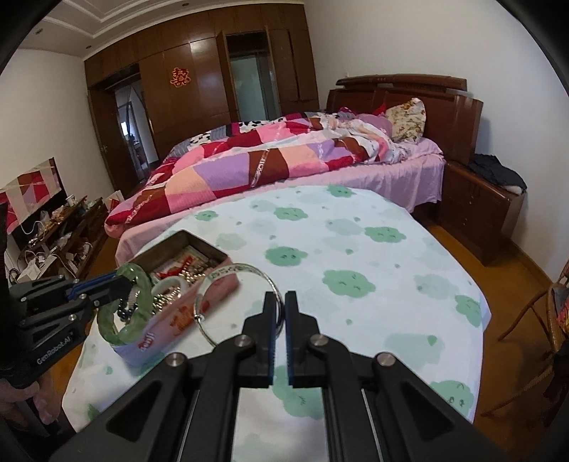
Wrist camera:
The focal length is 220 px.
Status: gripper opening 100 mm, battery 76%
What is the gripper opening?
The gripper opening is 100 mm.
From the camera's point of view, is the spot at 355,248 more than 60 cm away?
no
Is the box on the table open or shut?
The box is open, with its contents showing.
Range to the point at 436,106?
98.5 cm
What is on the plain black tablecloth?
The tablecloth isn't black; it is white with green patches, and a box of small items is on it.
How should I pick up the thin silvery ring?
Grip it gently by its rim, without squeezing hard enough to bend it.
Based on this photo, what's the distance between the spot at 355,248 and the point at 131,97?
483.7 cm
